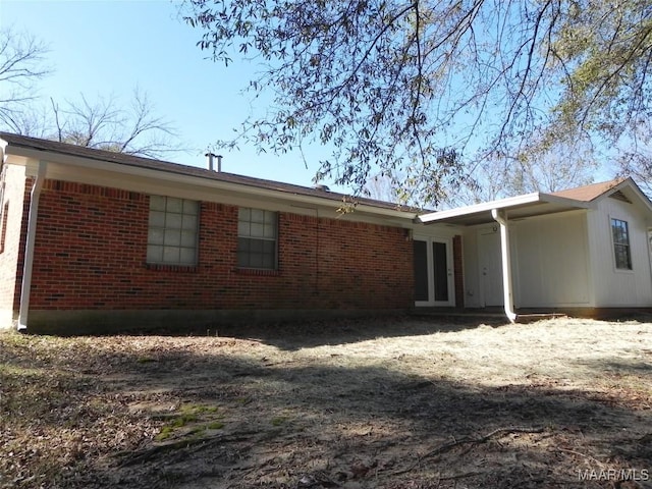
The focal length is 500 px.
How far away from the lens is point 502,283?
43.6 feet

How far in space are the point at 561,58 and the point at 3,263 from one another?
32.1 feet

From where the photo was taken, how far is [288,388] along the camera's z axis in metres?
4.71

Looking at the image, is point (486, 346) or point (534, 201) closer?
point (486, 346)

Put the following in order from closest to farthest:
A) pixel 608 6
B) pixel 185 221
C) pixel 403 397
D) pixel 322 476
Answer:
1. pixel 322 476
2. pixel 403 397
3. pixel 608 6
4. pixel 185 221

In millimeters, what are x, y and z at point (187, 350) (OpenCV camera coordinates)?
(-1855, 1430, 6680)

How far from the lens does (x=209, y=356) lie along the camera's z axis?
20.9 ft

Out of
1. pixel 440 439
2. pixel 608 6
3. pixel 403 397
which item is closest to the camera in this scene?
pixel 440 439

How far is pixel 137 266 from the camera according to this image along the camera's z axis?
8.74 meters

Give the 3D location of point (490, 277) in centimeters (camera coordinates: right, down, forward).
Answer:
(451, 91, 1364)

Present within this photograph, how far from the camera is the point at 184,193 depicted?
937 centimetres

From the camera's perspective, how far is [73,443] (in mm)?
3242

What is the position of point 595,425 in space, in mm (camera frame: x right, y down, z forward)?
(1884, 1264, 3477)

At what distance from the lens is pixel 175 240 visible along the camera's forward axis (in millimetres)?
9312

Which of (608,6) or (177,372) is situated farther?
(608,6)

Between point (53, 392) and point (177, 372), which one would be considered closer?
point (53, 392)

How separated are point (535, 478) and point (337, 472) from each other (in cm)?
104

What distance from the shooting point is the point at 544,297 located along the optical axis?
12.3m

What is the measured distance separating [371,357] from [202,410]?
9.70ft

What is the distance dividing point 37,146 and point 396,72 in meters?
5.77

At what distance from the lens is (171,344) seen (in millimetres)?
7070

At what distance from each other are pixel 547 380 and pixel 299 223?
684 cm

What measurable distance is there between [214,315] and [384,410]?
6065 millimetres
